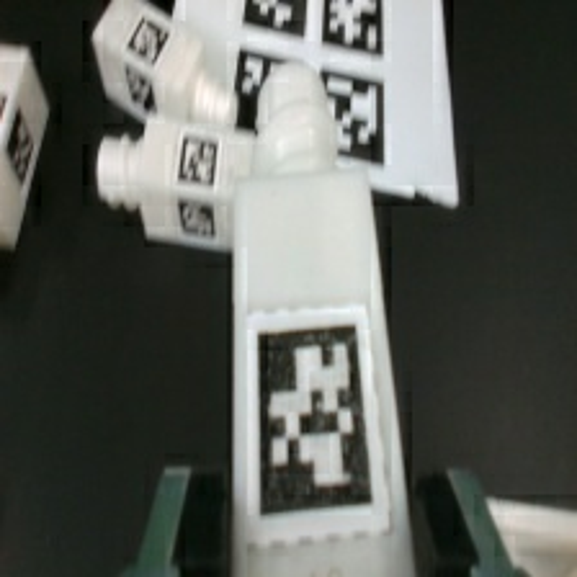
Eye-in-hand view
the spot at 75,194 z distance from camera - 24.7 centimetres
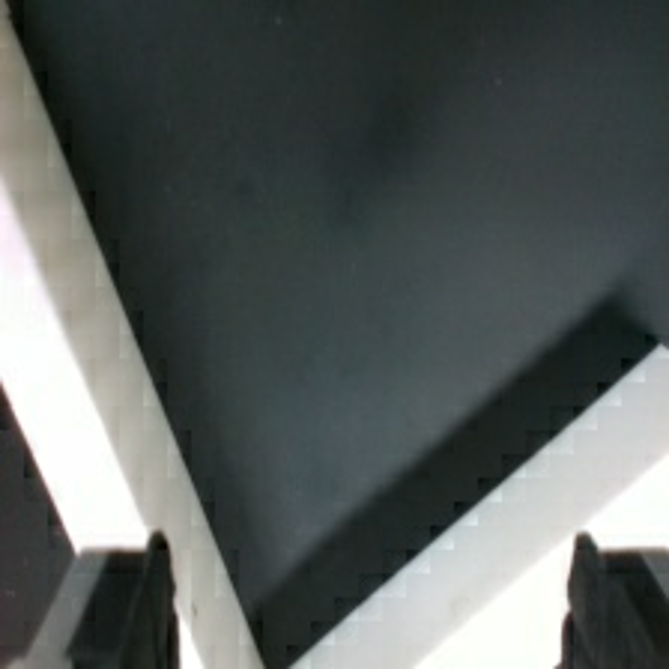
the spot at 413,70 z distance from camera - 14.3 centimetres
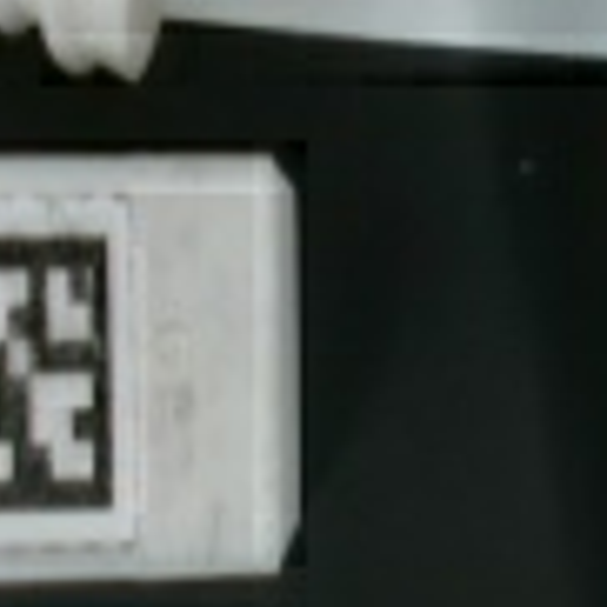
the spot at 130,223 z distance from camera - 14.1 centimetres
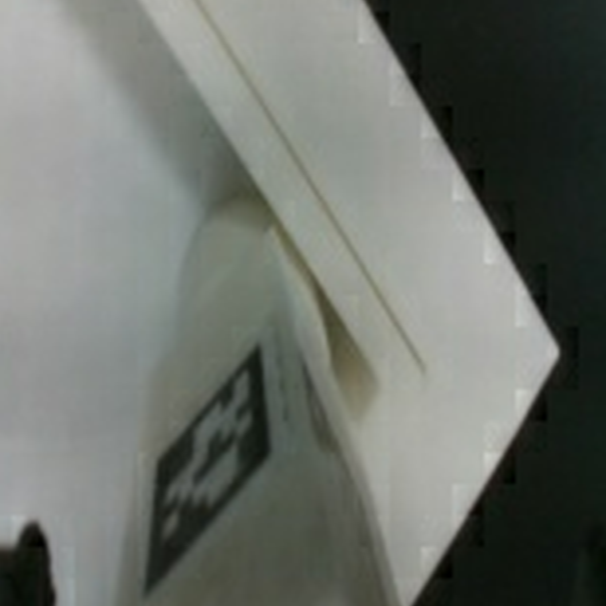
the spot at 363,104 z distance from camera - 11.8 centimetres
